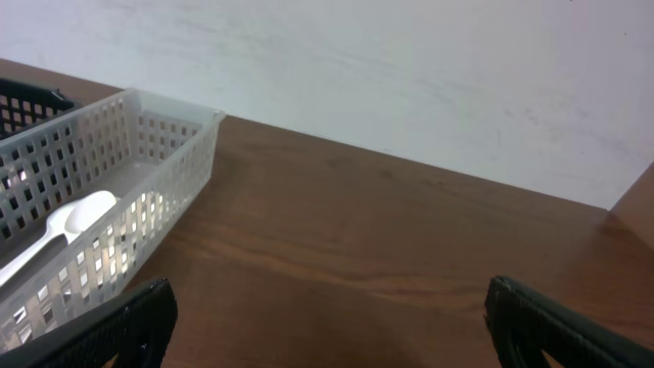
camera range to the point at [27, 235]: 28.5 centimeters
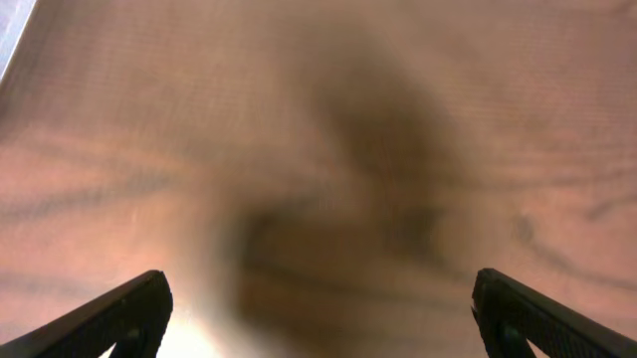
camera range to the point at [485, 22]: 24.4 centimeters
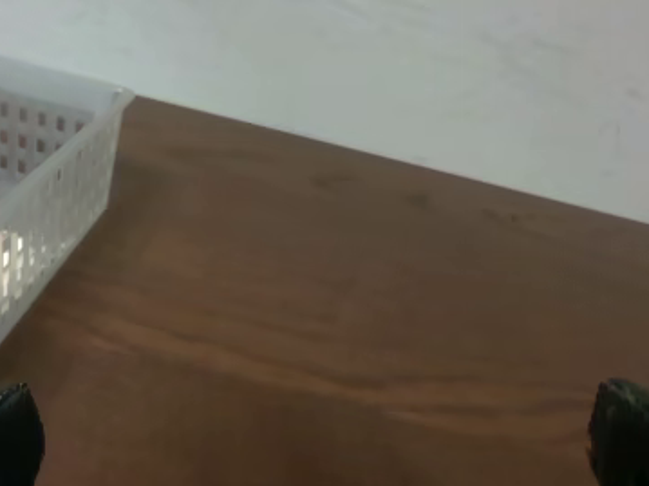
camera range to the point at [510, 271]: 49.5 centimeters
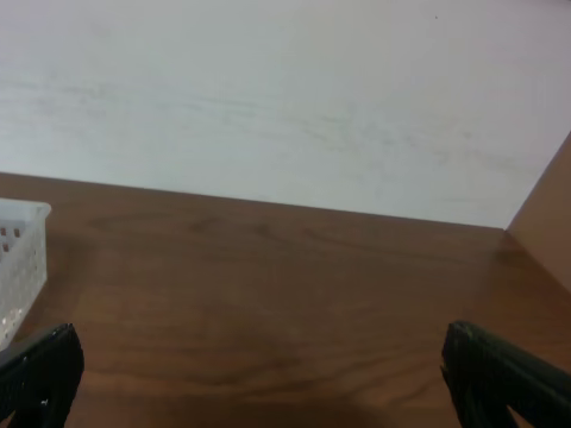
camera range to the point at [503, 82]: 59.1 centimeters
